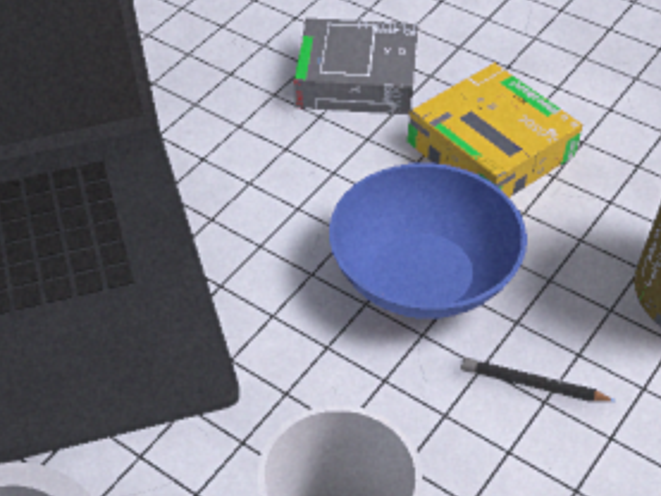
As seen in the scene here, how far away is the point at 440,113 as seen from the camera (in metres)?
0.706

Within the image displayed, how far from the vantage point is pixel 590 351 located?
0.614m

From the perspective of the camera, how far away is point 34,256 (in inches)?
25.33

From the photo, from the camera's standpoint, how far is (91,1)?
0.688m

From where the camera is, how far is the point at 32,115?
27.47 inches

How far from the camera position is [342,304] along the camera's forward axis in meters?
0.636

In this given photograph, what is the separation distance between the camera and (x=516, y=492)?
55.1 cm

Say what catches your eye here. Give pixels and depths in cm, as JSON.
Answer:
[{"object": "bowl", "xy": [428, 239], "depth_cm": 66.6}, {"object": "box", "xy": [356, 65], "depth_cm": 74.4}]
